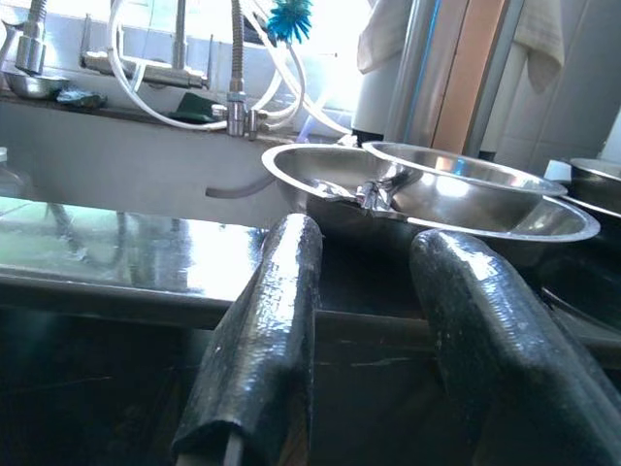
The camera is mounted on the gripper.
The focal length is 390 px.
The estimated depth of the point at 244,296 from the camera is 7 centimeters.
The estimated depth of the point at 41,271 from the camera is 14 centimeters.
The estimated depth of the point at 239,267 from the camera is 17 centimeters.
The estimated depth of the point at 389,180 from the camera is 24 centimeters.
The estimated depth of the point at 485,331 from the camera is 6 centimeters.
